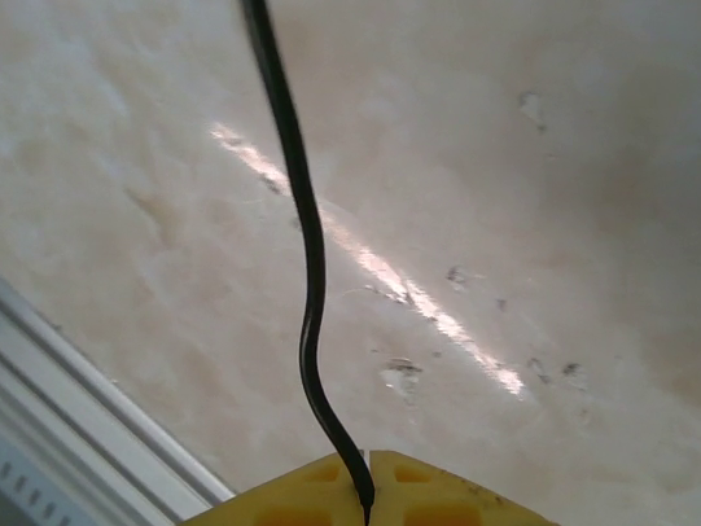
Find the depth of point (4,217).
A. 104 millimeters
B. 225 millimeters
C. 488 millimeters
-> B
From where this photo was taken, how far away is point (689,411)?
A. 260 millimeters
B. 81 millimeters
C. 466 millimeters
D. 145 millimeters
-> D
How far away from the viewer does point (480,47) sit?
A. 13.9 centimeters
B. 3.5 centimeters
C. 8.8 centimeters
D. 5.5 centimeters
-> A
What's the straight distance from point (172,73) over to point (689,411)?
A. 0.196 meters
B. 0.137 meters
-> A
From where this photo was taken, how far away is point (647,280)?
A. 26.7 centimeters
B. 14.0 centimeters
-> B
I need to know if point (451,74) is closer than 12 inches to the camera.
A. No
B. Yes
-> B
